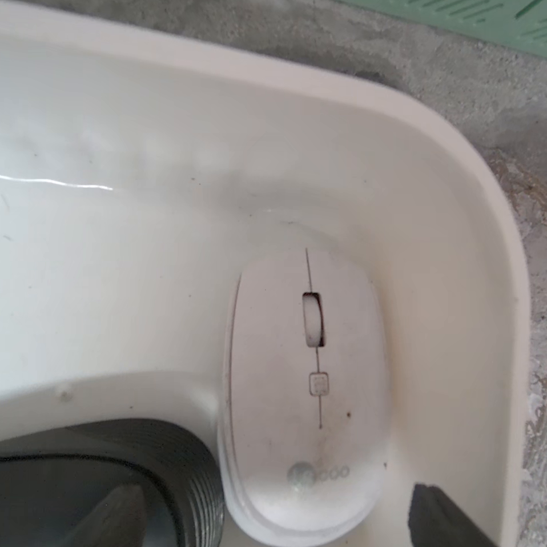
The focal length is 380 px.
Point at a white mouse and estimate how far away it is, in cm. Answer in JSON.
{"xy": [304, 425], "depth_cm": 12.1}
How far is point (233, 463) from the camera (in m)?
0.12
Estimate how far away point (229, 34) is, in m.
0.14
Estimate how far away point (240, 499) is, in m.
0.12
